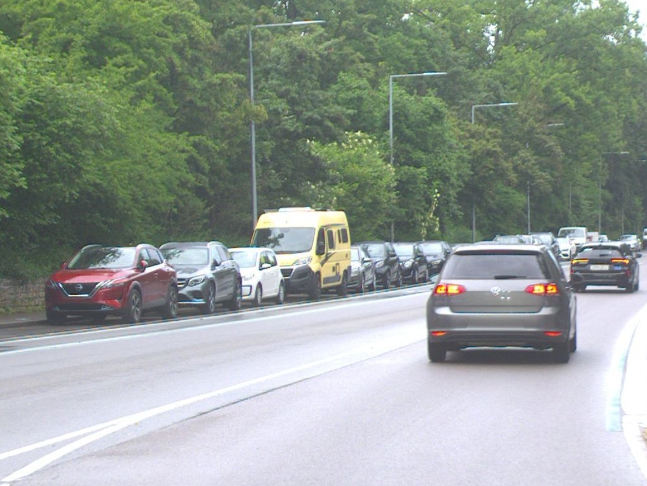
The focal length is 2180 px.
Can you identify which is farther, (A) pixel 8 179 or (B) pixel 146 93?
(B) pixel 146 93

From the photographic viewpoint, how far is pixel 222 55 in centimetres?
6301

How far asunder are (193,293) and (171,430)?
1197 inches

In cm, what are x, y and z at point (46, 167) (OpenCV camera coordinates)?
(-599, -162, 4762)

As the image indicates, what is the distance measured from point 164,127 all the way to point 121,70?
1830 millimetres

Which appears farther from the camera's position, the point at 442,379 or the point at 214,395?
the point at 442,379

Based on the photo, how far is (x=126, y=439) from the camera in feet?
53.7

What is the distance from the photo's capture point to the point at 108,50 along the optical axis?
186ft

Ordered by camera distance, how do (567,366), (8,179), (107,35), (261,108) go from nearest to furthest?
(567,366)
(8,179)
(107,35)
(261,108)

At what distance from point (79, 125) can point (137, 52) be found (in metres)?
9.85

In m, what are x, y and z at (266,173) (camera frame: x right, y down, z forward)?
(-1.79, -2.16, 68.54)

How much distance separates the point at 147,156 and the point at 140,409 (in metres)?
33.4

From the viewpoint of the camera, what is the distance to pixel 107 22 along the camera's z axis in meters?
56.8

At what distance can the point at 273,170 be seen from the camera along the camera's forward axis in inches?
2695

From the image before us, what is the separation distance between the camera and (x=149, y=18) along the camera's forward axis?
5637cm

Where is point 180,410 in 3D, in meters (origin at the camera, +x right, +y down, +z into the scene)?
(-1.25, 1.45, 19.14)

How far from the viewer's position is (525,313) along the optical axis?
988 inches

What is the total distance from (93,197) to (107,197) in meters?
0.66

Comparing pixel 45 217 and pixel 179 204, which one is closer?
pixel 45 217

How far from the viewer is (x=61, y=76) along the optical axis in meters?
48.1

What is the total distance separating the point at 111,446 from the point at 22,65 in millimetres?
25614

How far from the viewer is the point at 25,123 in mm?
40724

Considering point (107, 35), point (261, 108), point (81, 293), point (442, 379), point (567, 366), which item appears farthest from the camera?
point (261, 108)
